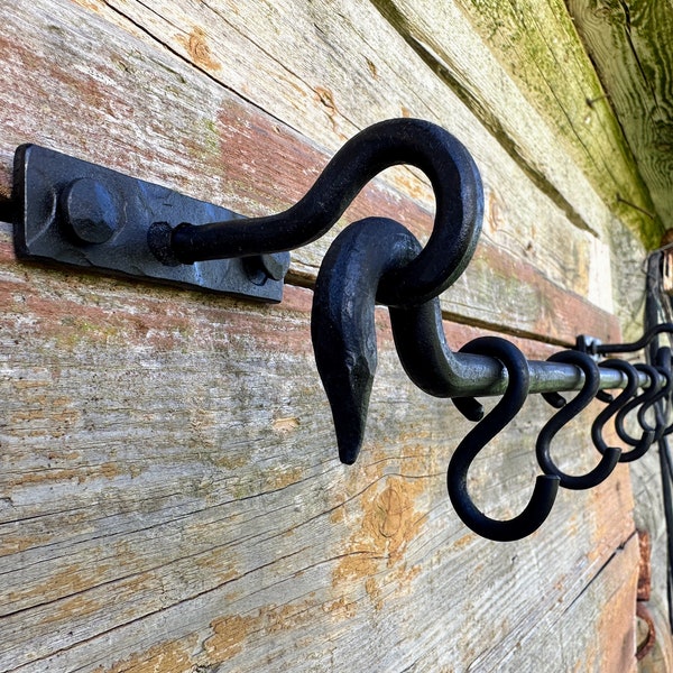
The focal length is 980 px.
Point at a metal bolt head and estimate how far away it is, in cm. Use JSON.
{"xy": [90, 211], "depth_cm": 31.7}
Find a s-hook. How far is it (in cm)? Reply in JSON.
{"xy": [485, 438], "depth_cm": 36.9}
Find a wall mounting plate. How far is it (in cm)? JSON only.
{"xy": [122, 226], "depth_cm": 32.9}
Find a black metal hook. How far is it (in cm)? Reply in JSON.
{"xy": [343, 191], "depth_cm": 30.0}
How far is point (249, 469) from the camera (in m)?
0.390
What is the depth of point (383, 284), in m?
0.291
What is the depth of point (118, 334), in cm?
33.7
